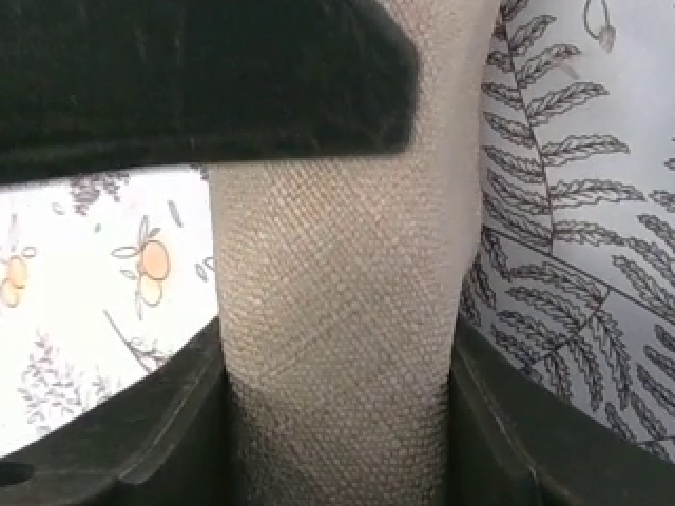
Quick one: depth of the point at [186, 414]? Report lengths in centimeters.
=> The camera is 9.5 centimeters from the point at [186, 414].
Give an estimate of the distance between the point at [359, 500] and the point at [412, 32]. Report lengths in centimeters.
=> Roughly 5.9 centimeters in a straight line.
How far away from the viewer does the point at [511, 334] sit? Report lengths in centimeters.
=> It's roughly 14.5 centimeters from the lens.
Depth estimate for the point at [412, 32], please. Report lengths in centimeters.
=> It's 10.3 centimeters away.
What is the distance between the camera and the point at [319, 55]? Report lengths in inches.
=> 3.3 inches.
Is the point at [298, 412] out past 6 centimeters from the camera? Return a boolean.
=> true
